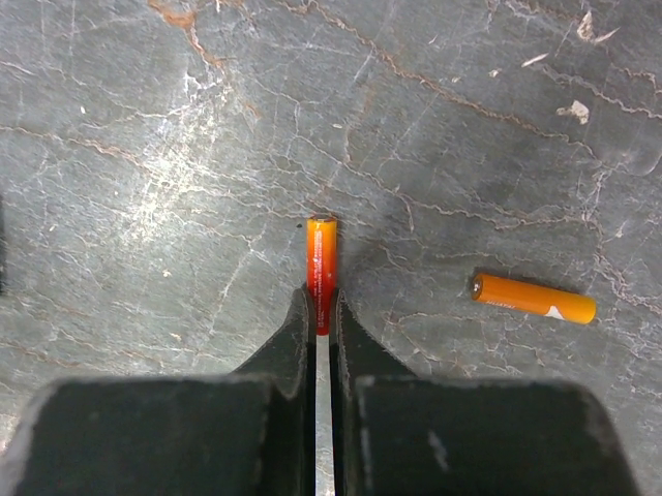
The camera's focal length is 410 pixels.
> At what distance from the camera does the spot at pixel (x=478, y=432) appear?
roughly 3.2 cm
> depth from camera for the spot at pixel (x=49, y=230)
roughly 14.8 cm
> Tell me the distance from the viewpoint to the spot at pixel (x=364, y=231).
roughly 14.6 cm
